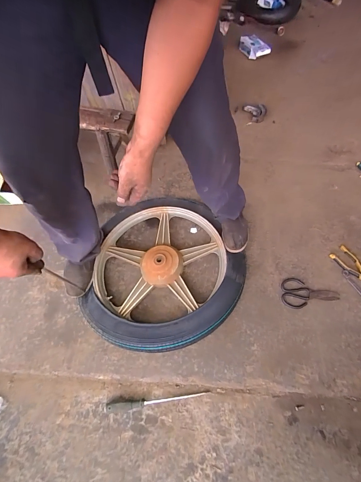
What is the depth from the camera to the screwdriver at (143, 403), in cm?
72.3
